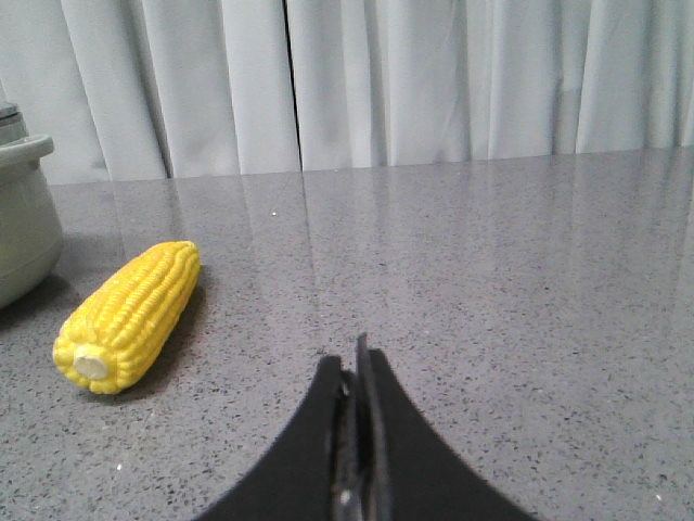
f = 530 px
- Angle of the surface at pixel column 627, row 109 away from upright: 5 degrees
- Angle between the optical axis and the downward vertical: 67 degrees
